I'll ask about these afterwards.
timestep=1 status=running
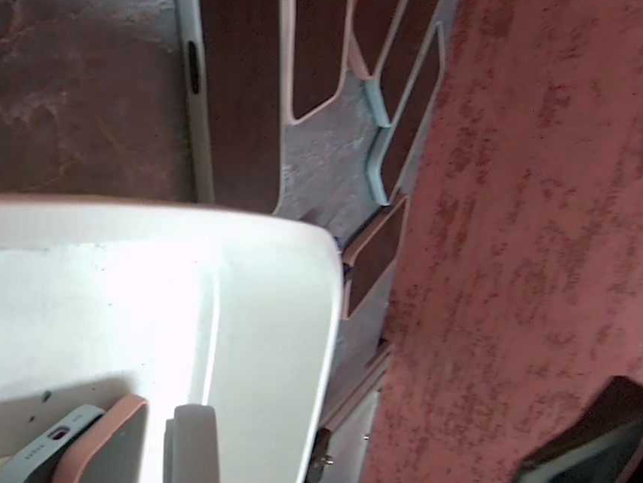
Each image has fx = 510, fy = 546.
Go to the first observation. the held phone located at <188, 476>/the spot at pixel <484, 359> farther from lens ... spot at pixel <484, 359>
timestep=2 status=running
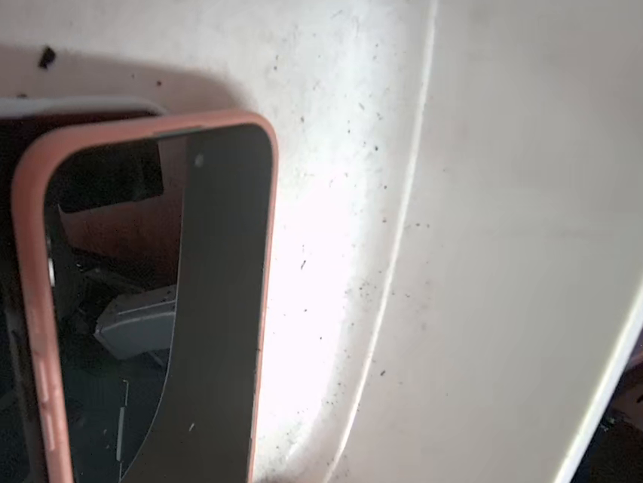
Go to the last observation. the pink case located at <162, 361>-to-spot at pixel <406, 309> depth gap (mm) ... 55
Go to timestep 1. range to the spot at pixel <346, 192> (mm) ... 458
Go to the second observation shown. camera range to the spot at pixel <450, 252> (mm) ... 168
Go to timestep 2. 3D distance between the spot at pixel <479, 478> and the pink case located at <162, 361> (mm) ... 104
